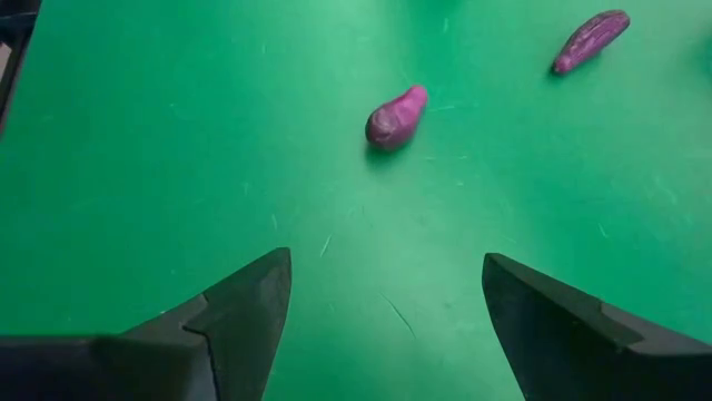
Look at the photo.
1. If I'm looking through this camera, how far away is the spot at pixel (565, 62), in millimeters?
241
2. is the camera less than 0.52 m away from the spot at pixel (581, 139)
yes
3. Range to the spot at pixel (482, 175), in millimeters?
218
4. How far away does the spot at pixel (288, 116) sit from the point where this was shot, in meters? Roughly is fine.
0.24
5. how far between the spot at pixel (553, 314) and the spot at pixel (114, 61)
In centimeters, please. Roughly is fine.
31
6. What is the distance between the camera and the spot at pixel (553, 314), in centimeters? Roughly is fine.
7
